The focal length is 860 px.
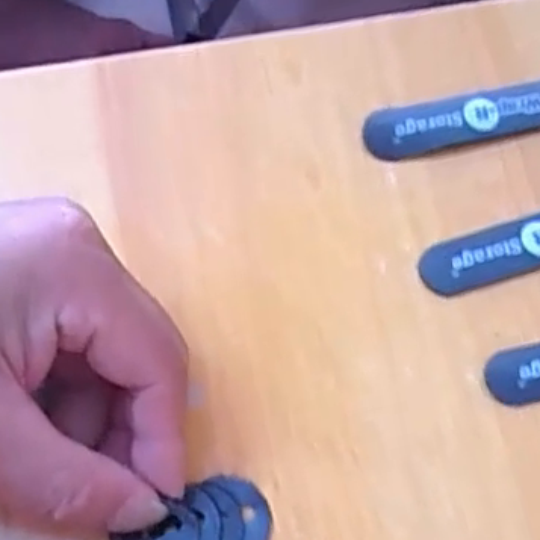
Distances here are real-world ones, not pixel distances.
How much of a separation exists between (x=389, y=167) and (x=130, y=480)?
14.2 centimetres

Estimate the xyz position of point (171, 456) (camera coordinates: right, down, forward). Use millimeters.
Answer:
(-28, 53, 241)

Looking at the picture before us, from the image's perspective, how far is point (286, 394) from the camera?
0.273m

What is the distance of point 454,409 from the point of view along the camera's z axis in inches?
10.63

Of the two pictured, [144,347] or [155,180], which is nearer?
[144,347]

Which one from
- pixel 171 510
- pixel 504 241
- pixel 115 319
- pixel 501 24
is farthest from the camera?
pixel 501 24

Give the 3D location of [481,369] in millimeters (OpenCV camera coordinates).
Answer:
(69, 32, 272)

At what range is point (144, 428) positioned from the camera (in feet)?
0.777

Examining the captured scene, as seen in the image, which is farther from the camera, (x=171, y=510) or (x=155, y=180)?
(x=155, y=180)

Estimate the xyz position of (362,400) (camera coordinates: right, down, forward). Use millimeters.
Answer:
(30, 42, 271)

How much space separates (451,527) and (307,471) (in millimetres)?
48

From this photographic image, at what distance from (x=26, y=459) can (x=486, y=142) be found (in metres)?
0.190

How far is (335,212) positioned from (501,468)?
0.103 meters

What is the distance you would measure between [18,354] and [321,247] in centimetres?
11.2

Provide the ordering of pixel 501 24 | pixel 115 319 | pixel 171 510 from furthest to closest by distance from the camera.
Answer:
pixel 501 24 → pixel 171 510 → pixel 115 319

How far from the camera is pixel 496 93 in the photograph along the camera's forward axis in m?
0.313

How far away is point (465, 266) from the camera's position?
287 millimetres

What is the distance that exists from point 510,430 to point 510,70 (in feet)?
0.444

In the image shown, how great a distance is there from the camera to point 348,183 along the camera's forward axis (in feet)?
0.992

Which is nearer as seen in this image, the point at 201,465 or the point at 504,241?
the point at 201,465

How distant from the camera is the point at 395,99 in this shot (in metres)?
0.312

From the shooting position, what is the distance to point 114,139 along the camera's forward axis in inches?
12.62

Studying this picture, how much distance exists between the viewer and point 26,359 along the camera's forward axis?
8.57 inches
